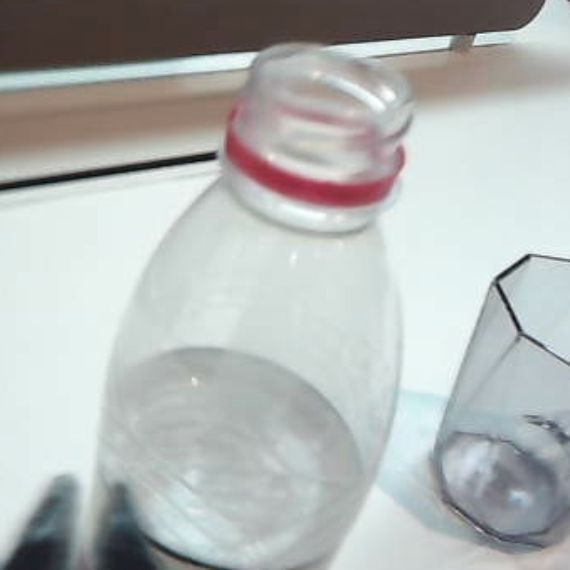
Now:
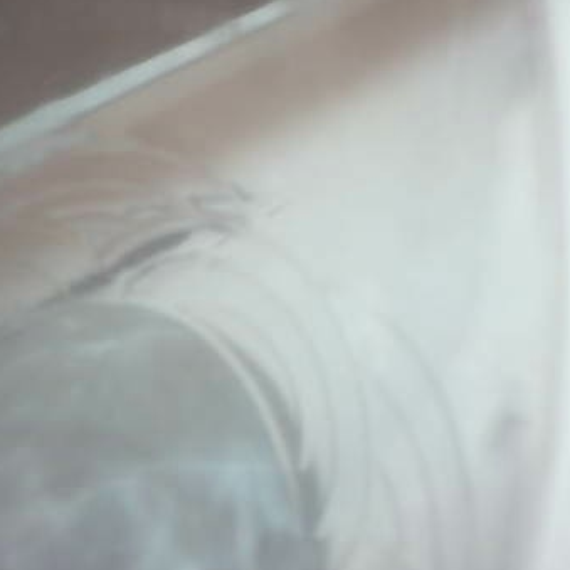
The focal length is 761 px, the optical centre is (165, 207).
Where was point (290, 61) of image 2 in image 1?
hidden
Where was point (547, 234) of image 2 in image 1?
[470, 211]
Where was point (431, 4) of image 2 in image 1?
[450, 81]
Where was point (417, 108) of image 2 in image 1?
[420, 133]
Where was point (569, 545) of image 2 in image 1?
[426, 320]
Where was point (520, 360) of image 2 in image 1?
[431, 255]
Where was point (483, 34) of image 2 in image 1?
[477, 108]
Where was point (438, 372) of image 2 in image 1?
[386, 247]
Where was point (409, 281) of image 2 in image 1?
[384, 209]
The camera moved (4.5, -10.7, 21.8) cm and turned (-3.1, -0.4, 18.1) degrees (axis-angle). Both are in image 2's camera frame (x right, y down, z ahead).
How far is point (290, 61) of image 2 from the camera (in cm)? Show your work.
Match in image 1: hidden, so can't triangulate
Depth by eye: about 49.1 cm
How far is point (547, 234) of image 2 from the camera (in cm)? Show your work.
Match in image 1: (470, 211)
Lens distortion: small
Without the rotation = (470, 211) rotated by (3.1, 0.4, -18.1) degrees = (457, 74)
Shift in y = 74 - 234 = -160 px
Pixels from centre = 74 - 207 = -133 px
Depth = (focal length * move down - pixels from centre * move ahead) / shift = (761 * (-10.7) - (-133) * 21.8) / (-160) = (-8142.7 - (-2899.4)) / (-160) = -5243.3 / (-160) = 32.8 cm
